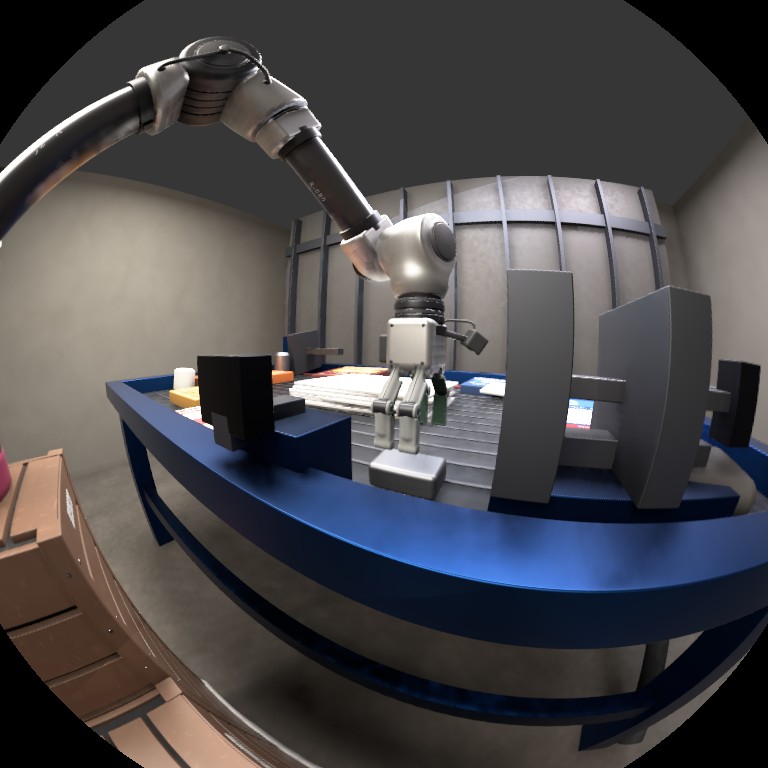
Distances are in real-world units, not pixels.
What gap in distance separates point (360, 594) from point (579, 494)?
0.750ft

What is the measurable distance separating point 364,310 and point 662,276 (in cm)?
240.7

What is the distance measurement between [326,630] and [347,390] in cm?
88.8

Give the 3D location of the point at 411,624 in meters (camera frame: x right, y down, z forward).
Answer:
(0.103, 0.897, 0.735)

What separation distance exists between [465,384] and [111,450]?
2.845 m

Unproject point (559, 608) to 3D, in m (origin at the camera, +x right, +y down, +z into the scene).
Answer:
(0.105, 0.134, 0.099)

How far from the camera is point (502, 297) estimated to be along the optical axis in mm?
1741

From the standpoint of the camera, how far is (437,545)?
0.158m

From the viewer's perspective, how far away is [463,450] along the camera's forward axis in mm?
497

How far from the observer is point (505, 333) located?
1766 millimetres

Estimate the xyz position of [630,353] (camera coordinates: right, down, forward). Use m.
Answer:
(0.290, -0.036, 0.227)

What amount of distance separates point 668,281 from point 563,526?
90.99 inches

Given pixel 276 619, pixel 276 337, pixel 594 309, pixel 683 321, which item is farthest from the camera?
pixel 276 337

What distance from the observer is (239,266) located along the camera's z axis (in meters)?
2.648

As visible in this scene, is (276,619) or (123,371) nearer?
(276,619)

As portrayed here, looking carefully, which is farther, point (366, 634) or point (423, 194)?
point (423, 194)

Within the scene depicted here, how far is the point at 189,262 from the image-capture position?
2076 mm

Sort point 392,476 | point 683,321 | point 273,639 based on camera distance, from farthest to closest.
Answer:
point 273,639
point 392,476
point 683,321

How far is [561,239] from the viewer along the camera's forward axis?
140.1 centimetres

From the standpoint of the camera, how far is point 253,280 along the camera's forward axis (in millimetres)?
2867

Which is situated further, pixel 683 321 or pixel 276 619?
pixel 276 619

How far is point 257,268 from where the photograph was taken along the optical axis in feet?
9.469

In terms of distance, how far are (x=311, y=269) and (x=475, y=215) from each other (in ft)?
5.260
